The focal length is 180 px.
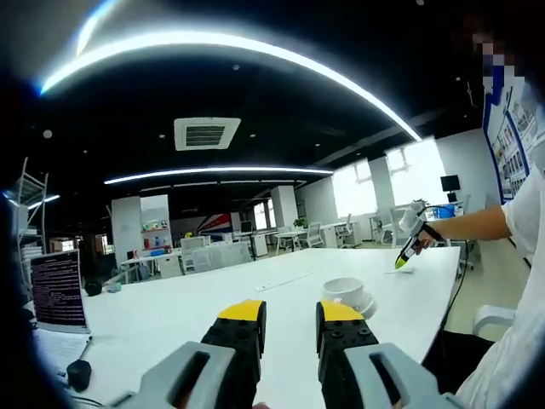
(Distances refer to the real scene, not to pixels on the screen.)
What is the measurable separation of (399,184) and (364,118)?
7.326ft

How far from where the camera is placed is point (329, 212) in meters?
6.359

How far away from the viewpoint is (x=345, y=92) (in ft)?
6.883

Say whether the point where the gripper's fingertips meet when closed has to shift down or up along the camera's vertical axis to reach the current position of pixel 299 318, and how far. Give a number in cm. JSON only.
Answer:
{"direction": "down", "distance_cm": 18.7}

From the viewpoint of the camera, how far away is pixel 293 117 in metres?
2.662

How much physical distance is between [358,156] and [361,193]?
121.6cm

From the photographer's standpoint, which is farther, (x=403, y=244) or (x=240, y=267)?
(x=403, y=244)

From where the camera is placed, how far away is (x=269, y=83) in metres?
1.778

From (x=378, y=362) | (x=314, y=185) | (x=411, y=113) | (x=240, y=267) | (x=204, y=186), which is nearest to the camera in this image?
(x=378, y=362)

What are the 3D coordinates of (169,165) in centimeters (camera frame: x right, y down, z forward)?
(-247.6, -117.8, 310.5)

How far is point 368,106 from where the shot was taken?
2455mm

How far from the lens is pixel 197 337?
0.321m

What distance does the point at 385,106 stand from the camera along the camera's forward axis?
82.13 inches

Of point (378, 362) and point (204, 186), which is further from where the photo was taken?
point (204, 186)

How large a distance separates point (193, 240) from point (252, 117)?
227.0 cm

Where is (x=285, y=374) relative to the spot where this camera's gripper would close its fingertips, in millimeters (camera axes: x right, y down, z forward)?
(2, 190, 83)

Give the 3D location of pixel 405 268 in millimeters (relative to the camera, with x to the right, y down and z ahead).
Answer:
(448, 177, 548)

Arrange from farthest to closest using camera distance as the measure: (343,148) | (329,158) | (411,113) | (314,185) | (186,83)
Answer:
1. (314,185)
2. (329,158)
3. (343,148)
4. (411,113)
5. (186,83)

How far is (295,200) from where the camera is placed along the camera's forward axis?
6.863m

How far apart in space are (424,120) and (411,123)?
0.332 m

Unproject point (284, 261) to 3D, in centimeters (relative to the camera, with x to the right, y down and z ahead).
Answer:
(-0.6, 25.3, 112.6)

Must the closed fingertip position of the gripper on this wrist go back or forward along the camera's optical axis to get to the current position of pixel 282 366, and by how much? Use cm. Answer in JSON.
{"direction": "forward", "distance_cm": 10.3}

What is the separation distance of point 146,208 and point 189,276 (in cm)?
341.2

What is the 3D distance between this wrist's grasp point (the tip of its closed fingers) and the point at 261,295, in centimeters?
51.8

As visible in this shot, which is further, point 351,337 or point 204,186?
point 204,186

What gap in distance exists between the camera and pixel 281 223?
20.107ft

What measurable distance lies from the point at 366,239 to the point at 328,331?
5.879m
